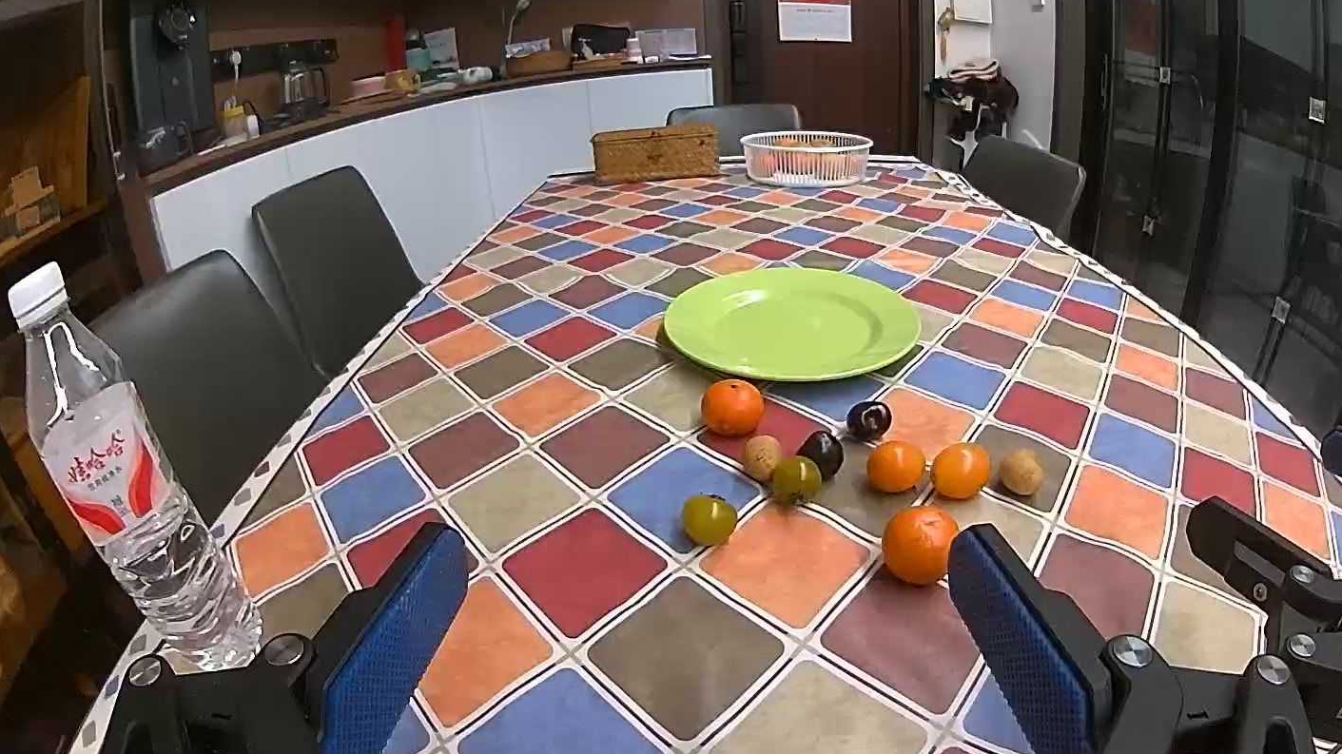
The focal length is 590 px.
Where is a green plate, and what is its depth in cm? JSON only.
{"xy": [764, 322], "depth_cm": 51.9}
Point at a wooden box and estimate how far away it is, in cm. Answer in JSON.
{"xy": [685, 151], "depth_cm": 111.8}
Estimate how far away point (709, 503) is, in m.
0.297
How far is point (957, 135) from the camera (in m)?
2.147
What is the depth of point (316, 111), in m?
1.347
